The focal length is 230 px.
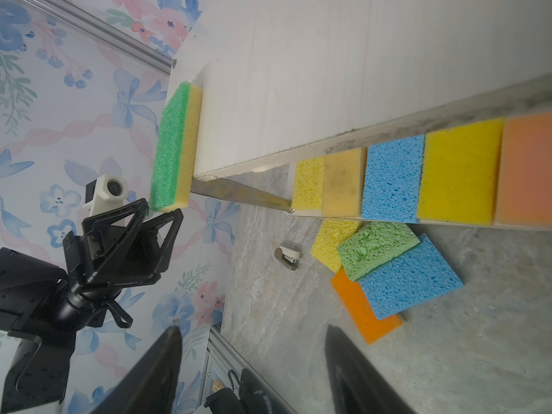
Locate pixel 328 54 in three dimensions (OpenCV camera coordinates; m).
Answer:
(0.024, -0.068, 0.114)

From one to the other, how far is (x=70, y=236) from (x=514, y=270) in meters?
0.516

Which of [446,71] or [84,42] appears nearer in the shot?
[446,71]

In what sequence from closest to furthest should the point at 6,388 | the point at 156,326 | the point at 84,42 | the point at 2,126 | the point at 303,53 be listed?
the point at 303,53, the point at 6,388, the point at 2,126, the point at 84,42, the point at 156,326

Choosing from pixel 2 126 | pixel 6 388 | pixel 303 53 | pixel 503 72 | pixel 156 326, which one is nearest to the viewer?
pixel 503 72

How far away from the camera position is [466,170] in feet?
0.953

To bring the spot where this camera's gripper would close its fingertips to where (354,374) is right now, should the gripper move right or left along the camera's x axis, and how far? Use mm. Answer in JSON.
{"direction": "right", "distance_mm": 35}

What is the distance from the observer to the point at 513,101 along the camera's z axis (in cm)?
7.0

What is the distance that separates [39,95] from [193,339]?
75.3 centimetres

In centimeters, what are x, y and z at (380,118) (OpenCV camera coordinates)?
(3.8, -3.1, 9.0)

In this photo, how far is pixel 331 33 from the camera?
114mm

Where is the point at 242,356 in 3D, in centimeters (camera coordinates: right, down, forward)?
(-9.7, 39.4, 64.4)

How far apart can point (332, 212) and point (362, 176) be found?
0.074m

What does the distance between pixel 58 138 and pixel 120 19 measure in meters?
0.303

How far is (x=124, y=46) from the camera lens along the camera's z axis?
56.4cm

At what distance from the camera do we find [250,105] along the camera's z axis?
159mm

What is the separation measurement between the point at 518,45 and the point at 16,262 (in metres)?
0.395

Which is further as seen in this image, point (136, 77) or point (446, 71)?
point (136, 77)

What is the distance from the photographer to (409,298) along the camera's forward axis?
1.180 ft

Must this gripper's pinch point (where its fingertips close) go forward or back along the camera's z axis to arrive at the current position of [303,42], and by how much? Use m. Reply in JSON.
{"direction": "forward", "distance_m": 0.034}

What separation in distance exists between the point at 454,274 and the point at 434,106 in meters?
0.342

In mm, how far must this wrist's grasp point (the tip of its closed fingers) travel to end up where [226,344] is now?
720

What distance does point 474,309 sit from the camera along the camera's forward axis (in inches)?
13.07

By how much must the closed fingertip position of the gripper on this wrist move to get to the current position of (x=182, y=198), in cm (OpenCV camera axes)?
(-7.9, -5.8, 12.1)

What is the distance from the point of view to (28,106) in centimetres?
45.7

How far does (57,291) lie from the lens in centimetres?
25.2
